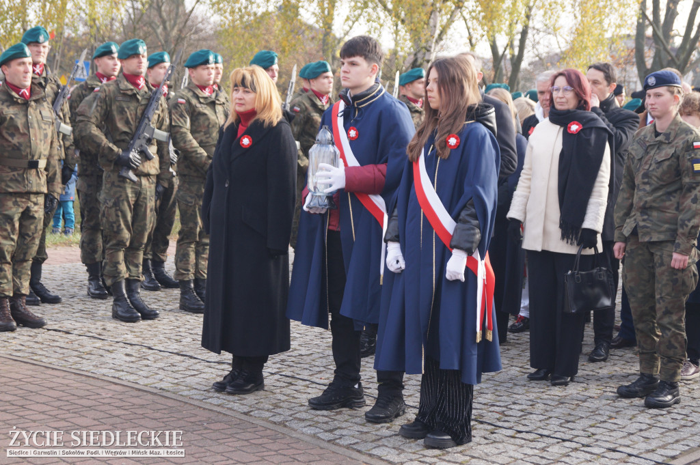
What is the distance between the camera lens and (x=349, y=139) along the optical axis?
5273 mm

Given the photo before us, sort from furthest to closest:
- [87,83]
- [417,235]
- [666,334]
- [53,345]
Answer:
[87,83]
[53,345]
[666,334]
[417,235]

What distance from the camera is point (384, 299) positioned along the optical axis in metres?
4.87

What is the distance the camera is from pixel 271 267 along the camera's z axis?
565 centimetres

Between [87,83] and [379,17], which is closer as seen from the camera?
[87,83]

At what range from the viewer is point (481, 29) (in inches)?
796

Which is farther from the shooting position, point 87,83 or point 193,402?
point 87,83

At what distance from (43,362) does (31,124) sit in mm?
2395

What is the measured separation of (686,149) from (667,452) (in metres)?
2.08

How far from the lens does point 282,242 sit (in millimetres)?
5590

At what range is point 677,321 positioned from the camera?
5691mm

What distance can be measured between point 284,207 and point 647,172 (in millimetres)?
2523

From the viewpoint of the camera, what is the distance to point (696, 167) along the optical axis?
554 centimetres

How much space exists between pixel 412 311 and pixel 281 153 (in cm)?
159

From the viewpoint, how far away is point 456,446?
15.5 feet

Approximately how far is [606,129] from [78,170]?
19.4ft

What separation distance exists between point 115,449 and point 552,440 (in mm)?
2450

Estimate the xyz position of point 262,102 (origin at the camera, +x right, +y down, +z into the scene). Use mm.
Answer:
(-591, -878, 5648)

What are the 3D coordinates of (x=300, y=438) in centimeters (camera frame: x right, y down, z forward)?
(-28, 118, 480)

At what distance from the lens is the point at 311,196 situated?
5.22 meters

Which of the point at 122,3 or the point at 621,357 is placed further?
the point at 122,3

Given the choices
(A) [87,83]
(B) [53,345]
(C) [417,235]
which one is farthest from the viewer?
(A) [87,83]

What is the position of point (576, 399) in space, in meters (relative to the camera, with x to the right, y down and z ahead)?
(1.55, 1.14, 5.74)
